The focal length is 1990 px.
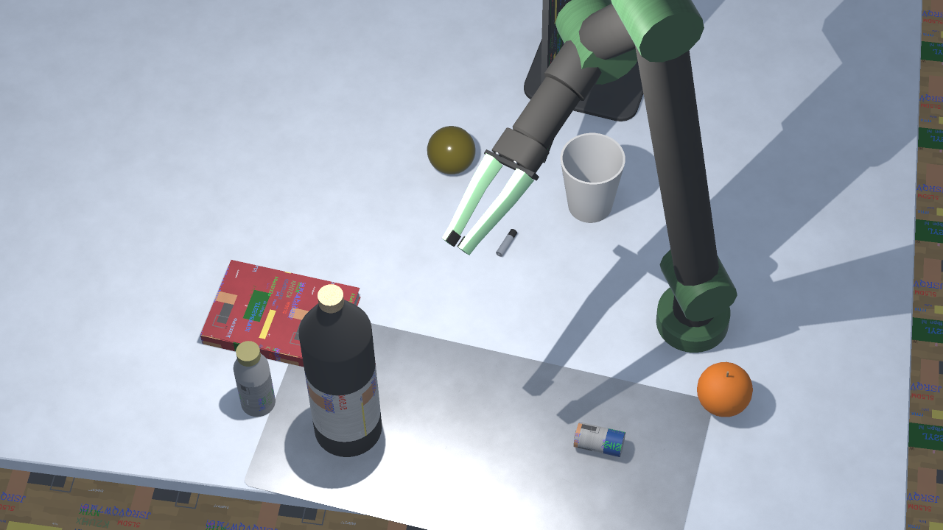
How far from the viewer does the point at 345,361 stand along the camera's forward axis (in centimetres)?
236.5

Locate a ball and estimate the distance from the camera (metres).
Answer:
(451, 150), 2.758 metres

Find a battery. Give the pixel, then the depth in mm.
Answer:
[599,439], 2528 mm

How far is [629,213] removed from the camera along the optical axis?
276.8 cm

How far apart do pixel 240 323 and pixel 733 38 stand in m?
0.863

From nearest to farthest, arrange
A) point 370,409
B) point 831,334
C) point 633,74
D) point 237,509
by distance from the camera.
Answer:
1. point 370,409
2. point 831,334
3. point 633,74
4. point 237,509

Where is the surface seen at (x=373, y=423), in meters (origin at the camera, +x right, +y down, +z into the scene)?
(-0.125, 0.201, 2.521)

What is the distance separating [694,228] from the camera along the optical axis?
2.416 meters

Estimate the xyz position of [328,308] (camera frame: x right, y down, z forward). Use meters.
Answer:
(-0.166, 0.050, 2.319)

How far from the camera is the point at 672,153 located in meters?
2.277

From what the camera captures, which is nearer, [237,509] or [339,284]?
[339,284]

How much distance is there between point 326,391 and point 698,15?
26.97 inches

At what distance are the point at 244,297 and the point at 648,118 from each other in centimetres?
68.9

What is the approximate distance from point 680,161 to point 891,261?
21.66 inches

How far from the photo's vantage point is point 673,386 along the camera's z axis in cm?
260.7

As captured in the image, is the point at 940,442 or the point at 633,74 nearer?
the point at 633,74

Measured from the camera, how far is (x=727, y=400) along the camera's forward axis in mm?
2531

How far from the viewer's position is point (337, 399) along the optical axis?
2434mm

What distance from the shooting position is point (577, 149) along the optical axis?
8.939 feet
